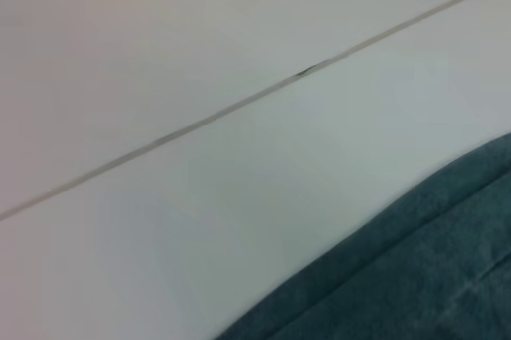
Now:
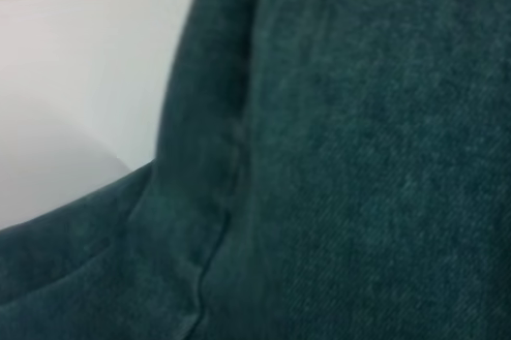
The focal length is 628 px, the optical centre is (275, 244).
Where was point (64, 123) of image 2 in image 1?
[480, 123]
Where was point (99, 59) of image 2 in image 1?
[489, 62]
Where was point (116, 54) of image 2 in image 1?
[499, 54]
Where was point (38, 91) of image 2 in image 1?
[456, 100]
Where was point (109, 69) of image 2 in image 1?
[497, 70]
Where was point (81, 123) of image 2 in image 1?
[490, 120]
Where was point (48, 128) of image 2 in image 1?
[470, 129]
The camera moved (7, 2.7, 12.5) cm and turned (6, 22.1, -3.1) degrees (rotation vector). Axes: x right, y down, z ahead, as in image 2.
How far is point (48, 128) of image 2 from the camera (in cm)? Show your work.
Same point in image 1: (470, 129)
Lens distortion: small
With the camera's turn undone = (470, 129) rotated by (-6, -22.1, 3.1) degrees = (225, 204)
Disparity in x = 225 - 48 = 177 px
Pixels from centre = 225 - 275 = -50 px
Depth = (focal length * move right - pixels from centre * move ahead) / disparity = (628 * 7 - (-50) * 12.5) / 177 = (4396 - (-625)) / 177 = 5021 / 177 = 28.4 cm
